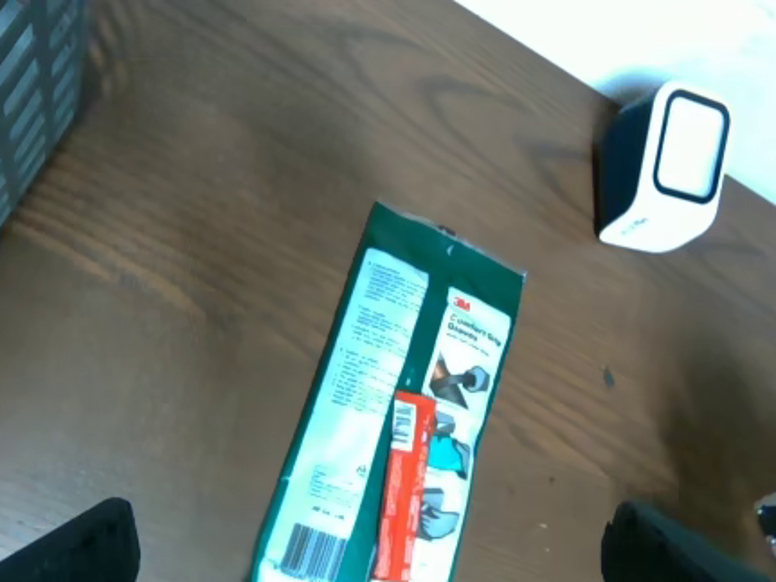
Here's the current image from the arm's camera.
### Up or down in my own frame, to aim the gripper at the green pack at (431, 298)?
Down

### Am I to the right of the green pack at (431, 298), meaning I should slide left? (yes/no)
No

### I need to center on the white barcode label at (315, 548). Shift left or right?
Left

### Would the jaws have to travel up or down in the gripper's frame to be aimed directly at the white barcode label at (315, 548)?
Down

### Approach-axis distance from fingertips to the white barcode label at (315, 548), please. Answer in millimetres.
197 mm

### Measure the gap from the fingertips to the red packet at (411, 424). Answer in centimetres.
31.2 cm

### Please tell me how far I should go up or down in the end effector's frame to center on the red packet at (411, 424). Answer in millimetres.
Down 167 mm

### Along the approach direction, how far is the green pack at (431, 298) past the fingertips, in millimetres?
329 mm

